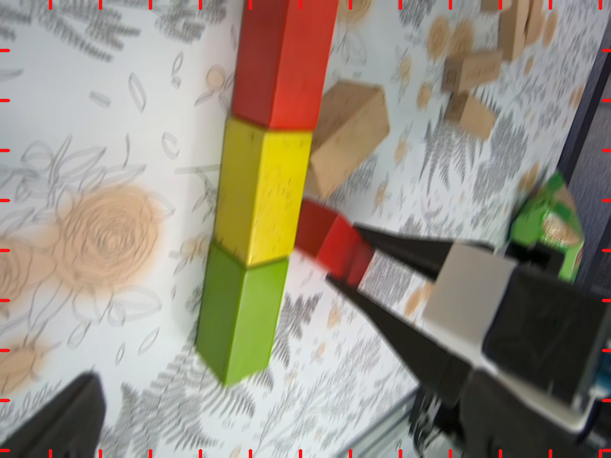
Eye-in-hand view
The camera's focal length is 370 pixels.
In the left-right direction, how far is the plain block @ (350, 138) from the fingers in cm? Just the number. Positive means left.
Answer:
-3.8
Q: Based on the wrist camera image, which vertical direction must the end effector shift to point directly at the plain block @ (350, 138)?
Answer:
up
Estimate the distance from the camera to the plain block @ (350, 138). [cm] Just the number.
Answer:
19.1
